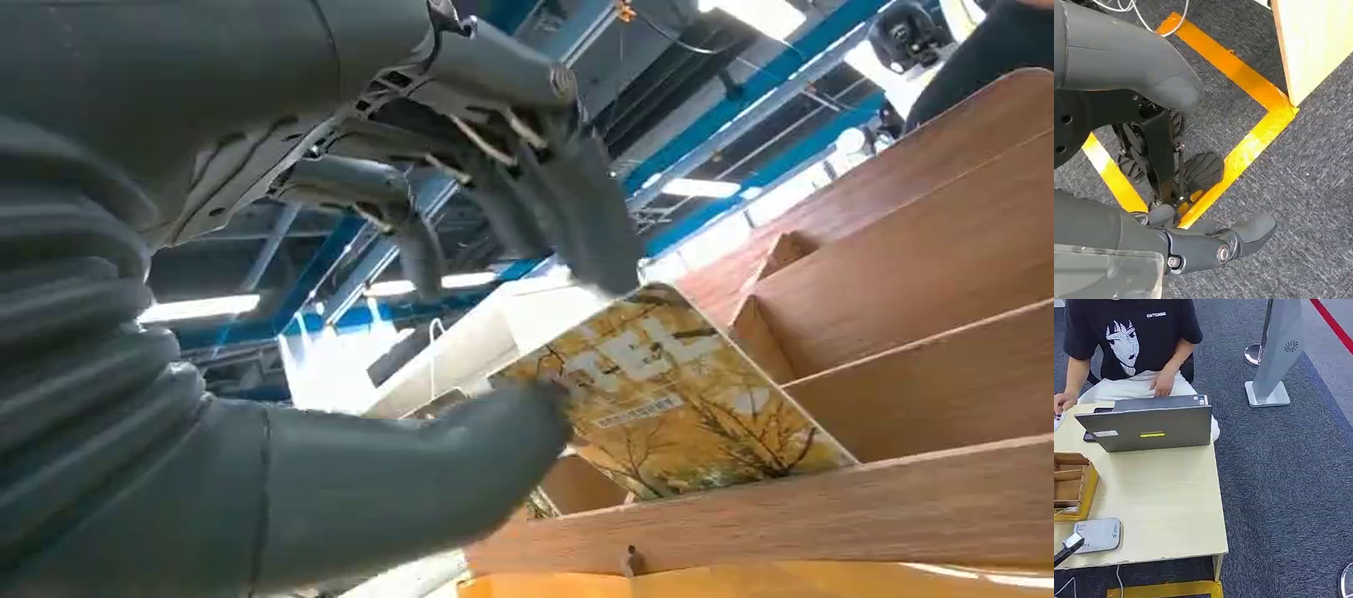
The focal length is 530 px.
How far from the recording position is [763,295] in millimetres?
183

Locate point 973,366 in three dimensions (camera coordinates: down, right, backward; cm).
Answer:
(1.1, 7.6, -9.1)

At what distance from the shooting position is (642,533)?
12.2cm

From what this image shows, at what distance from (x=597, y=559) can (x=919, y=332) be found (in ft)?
0.367

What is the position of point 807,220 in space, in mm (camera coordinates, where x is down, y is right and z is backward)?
(-33, 110, -214)

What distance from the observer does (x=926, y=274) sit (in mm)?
148

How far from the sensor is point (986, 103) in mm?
165

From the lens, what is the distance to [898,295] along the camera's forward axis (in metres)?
0.154

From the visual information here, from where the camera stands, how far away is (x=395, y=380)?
74.2 centimetres

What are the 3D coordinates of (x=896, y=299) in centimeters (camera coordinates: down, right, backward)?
(-0.1, 10.6, -15.5)

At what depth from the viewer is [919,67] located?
1.564 meters

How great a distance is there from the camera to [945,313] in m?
0.146

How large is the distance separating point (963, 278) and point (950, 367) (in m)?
0.066

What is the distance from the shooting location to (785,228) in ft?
0.728
